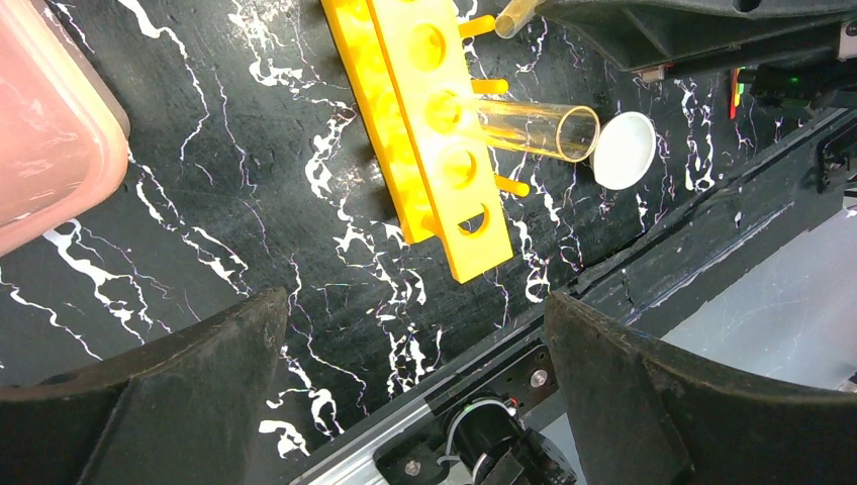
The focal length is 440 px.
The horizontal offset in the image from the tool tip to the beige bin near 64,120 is 12 cm to the left.
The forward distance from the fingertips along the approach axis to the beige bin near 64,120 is 4 cm.
